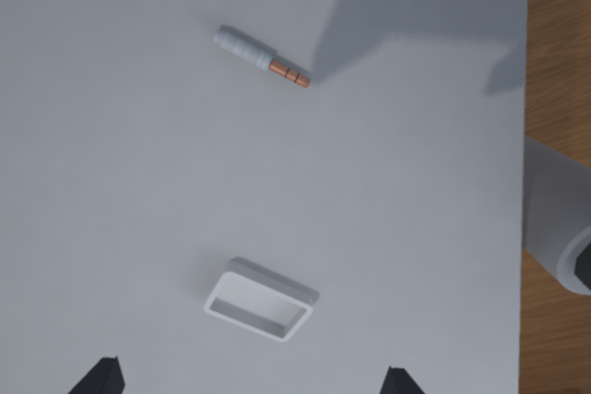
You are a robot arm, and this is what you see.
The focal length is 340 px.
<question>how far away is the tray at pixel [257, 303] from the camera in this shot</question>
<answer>14.1 inches.</answer>
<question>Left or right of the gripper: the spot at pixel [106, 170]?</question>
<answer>Left.</answer>
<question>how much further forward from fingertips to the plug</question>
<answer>6.7 inches.</answer>
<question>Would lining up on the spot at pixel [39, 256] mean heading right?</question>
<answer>No.</answer>
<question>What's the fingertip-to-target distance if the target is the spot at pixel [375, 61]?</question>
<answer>8.5 inches.</answer>
